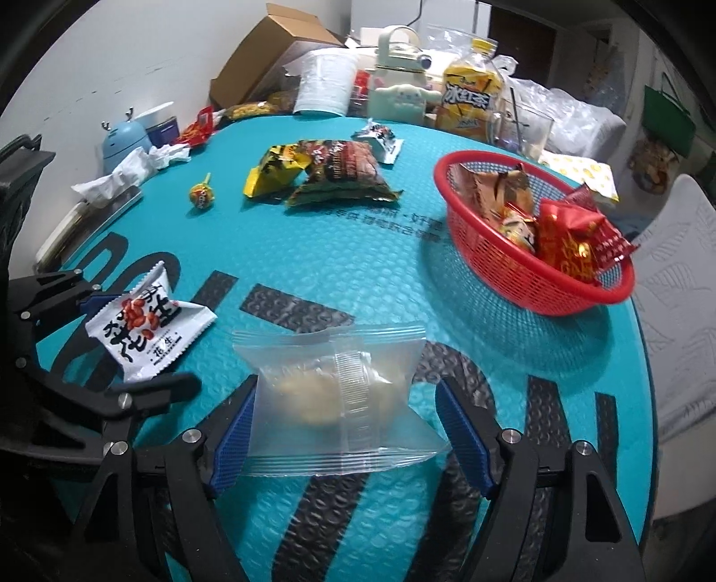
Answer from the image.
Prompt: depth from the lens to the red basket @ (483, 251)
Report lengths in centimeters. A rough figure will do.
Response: 15

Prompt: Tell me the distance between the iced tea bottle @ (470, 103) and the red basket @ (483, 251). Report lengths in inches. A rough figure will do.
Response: 12

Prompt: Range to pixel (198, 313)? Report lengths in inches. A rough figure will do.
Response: 6

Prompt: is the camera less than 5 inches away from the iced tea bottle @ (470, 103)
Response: no

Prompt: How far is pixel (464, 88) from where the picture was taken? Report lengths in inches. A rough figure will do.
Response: 11

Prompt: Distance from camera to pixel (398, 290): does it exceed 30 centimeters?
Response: no

